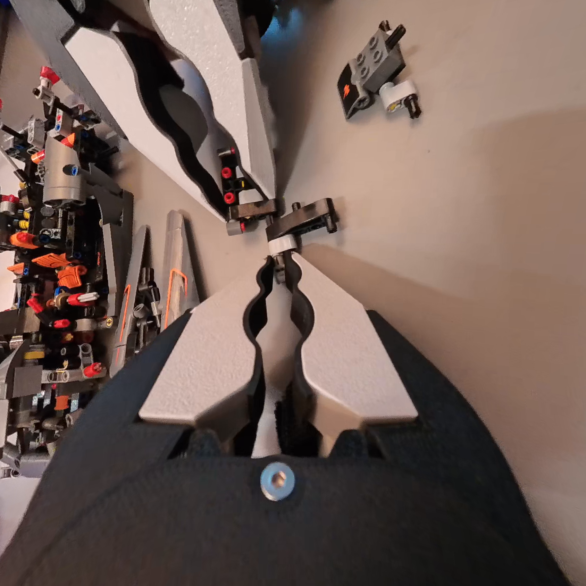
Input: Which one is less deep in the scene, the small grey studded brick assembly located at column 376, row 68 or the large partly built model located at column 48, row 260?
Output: The small grey studded brick assembly.
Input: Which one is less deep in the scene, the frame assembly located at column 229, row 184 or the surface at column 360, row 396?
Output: The surface at column 360, row 396.
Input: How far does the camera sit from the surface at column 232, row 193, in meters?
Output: About 0.16 meters.
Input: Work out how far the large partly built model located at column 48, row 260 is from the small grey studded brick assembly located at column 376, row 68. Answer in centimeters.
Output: 23 centimeters or so.
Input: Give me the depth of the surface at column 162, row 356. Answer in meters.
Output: Close to 0.08 meters.
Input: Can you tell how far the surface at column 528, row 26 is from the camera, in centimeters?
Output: I'd say 13 centimeters.
